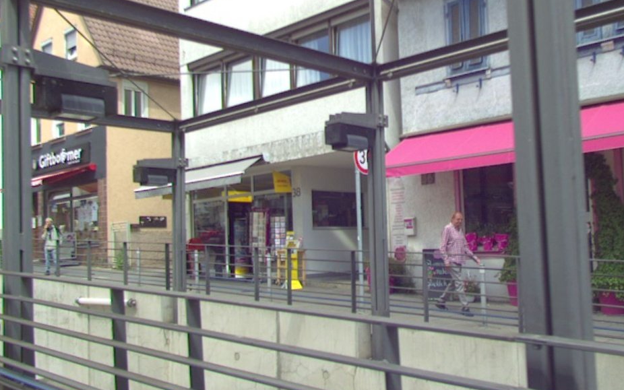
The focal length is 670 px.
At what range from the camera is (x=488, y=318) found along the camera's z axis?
10.5 meters

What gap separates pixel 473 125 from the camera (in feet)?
42.2

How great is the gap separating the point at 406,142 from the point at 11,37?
10.9 metres

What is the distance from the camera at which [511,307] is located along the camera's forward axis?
11.6m

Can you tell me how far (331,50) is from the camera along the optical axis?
205 inches

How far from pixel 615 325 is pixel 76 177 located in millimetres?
20115

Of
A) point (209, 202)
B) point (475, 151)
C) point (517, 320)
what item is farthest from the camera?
point (209, 202)

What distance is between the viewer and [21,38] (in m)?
3.58

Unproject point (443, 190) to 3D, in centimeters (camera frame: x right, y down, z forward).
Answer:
(270, -7, 1365)

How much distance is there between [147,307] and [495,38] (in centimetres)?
505

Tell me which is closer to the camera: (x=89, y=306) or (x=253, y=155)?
(x=89, y=306)

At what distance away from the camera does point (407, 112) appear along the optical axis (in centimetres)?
1434

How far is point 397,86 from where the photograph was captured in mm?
15073

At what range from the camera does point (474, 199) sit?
603 inches

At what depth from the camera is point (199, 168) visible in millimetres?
17951

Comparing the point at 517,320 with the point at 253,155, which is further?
the point at 253,155

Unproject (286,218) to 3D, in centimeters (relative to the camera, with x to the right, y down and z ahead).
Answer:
(-63, 58, 1674)

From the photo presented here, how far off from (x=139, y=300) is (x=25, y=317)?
335 centimetres

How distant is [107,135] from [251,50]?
65.2 feet

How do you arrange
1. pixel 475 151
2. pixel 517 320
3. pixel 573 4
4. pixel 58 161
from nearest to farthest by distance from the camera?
pixel 573 4 → pixel 517 320 → pixel 475 151 → pixel 58 161

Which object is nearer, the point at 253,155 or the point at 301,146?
the point at 301,146

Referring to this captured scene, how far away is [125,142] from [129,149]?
277 mm

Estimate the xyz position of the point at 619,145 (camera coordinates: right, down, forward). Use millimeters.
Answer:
(4539, -716, 9659)
